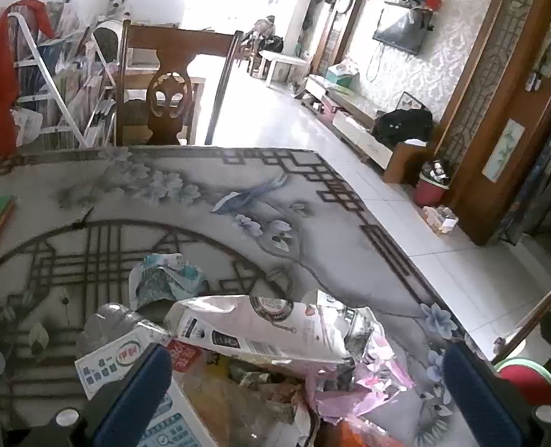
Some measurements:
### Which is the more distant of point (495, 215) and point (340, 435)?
point (495, 215)

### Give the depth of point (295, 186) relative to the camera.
~61.9 centimeters

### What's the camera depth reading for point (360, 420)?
~24.5 centimeters

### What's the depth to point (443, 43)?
~235.6 centimeters

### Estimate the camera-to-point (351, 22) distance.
~344.2 centimeters

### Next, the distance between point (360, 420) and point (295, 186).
~44.5 centimeters

